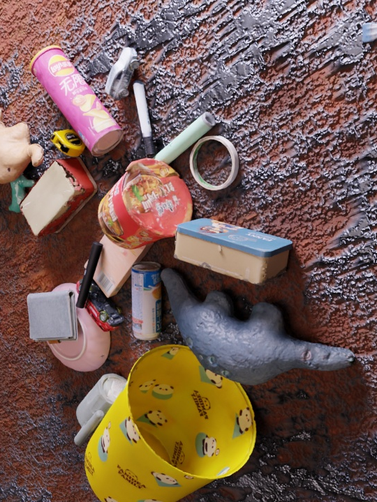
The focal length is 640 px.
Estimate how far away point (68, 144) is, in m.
1.185
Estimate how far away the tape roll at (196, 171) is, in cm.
101.7
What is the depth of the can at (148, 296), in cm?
115.5
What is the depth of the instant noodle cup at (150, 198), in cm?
107.1
